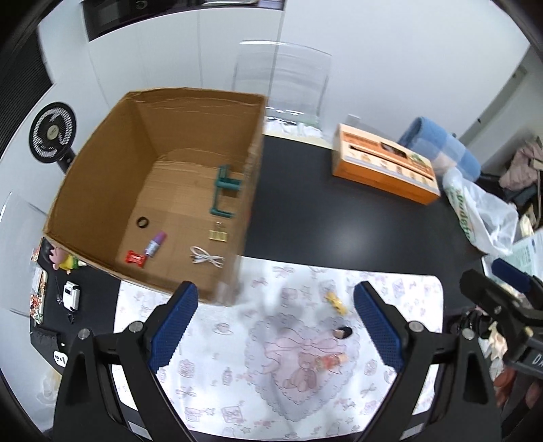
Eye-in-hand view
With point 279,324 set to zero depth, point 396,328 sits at -29.4 centimeters.
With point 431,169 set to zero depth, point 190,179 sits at -7.6 centimeters.
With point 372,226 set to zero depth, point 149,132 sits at -11.2 centimeters.
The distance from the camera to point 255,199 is 45.5 centimeters.
